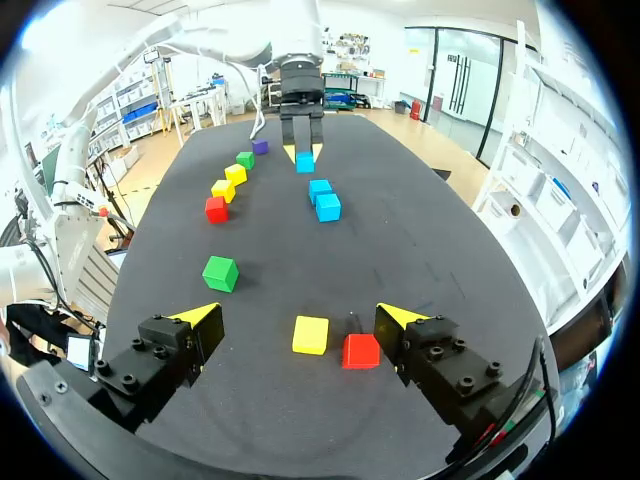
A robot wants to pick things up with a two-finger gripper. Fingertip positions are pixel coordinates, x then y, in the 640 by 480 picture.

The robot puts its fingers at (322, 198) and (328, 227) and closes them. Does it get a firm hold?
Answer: No

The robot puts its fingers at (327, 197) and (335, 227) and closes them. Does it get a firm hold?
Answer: No

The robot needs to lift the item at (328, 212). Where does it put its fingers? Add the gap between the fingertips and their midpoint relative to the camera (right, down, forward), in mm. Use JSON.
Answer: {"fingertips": [[309, 213], [343, 210]], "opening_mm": 53, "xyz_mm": [31, -32, 324]}

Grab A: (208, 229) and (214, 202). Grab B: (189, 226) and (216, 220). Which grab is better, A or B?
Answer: A

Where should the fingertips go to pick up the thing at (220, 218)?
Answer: [[204, 216], [234, 210]]

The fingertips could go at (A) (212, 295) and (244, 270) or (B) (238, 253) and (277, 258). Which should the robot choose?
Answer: A

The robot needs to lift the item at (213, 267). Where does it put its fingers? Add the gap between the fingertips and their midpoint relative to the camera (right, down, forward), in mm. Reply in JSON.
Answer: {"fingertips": [[202, 267], [252, 279]], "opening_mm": 72, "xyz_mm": [-99, 50, 244]}

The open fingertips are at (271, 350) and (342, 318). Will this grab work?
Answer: Yes

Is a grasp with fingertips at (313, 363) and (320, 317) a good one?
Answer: Yes

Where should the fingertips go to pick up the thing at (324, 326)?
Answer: [[284, 335], [335, 341]]

